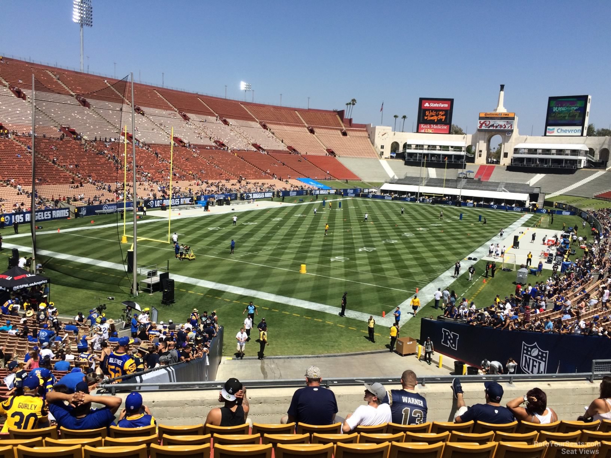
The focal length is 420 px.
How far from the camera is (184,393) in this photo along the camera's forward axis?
623 cm

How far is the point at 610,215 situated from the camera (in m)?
49.4

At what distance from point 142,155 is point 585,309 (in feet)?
201

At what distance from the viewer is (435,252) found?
117 ft

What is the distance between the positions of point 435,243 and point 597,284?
1731 centimetres

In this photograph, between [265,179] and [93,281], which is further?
[265,179]

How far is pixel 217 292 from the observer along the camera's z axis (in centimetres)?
2364

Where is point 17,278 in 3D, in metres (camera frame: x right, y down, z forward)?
(-12.35, 2.14, 17.92)

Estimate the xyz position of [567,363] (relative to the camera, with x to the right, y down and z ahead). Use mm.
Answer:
(7456, 3821, 11922)

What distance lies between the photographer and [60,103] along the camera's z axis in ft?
126

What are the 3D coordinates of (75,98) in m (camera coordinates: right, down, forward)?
(-14.90, -8.47, 27.17)

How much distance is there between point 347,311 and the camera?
857 inches

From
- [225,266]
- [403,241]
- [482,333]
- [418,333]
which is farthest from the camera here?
[403,241]

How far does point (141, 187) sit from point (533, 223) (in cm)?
5167

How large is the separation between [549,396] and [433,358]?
10.2 metres

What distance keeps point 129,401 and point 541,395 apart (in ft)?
16.3

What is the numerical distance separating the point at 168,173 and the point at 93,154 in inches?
761

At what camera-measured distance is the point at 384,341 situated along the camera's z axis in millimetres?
18656

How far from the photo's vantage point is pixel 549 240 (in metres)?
40.8

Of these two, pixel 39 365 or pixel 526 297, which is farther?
pixel 526 297

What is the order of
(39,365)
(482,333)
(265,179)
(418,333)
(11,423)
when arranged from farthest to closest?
(265,179)
(418,333)
(482,333)
(39,365)
(11,423)

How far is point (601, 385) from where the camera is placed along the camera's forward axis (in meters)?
5.48

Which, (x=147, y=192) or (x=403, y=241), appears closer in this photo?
(x=403, y=241)
